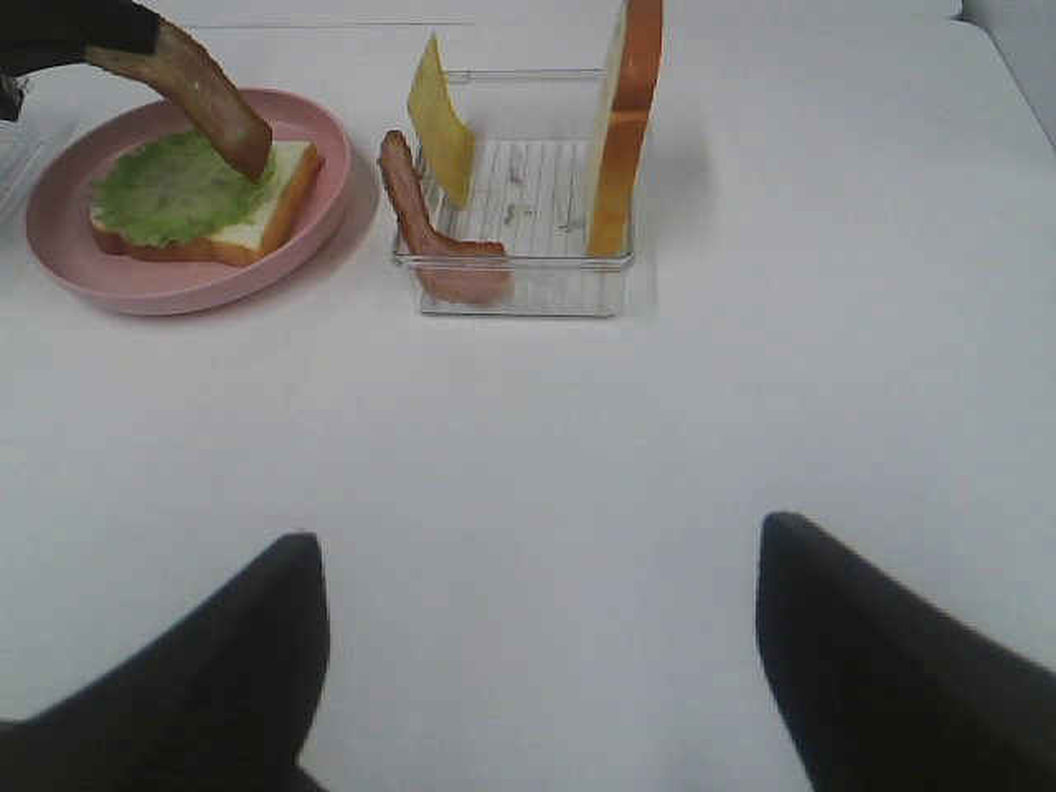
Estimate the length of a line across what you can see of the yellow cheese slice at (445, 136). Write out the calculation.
Actual size ~ 8.8 cm
Edge pixels: (419, 67), (468, 196)
Size in pixels = sqrt((468 - 419)**2 + (196 - 67)**2) = 138 px
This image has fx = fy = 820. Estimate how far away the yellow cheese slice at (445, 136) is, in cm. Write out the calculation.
Distance from the camera = focal length * actual size / size in pixels = 820 * 8.8 / 138 = 52.3 cm
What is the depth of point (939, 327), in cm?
45.4
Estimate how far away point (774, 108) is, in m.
0.595
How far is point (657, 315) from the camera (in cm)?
47.2
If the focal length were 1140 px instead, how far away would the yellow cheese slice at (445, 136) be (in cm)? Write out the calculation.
Distance from the camera = focal length * actual size / size in pixels = 1140 * 8.8 / 138 = 72.7 cm
